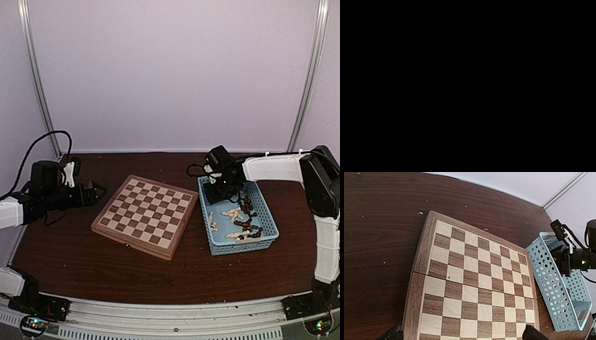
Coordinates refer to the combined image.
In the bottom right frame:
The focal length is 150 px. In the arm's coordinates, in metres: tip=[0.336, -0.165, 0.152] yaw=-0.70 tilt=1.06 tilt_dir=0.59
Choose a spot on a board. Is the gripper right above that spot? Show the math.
Board: at (471, 298)
Where the gripper would land: (425, 337)
Offset right in the picture ≈ 0.073 m
Offset up in the picture ≈ 0.070 m
Picture right, in the arm's axes = (cos(yaw), sin(yaw)) = (cos(-0.70), sin(-0.70)) = (0.765, -0.644)
Picture up, in the arm's axes = (-sin(yaw), cos(yaw)) = (0.644, 0.765)
Move = offset right × picture right + offset up × picture up = 0.073 × (0.765, -0.644) + 0.070 × (0.644, 0.765) = (0.101, 0.007) m
Target = tip + move = (0.336, -0.165) + (0.101, 0.007) = (0.437, -0.158) m
Distance to move = √(0.101² + 0.007²) = 0.101 m
Lined up (within 0.02 m)? 0.101 ≥ 0.02, so no
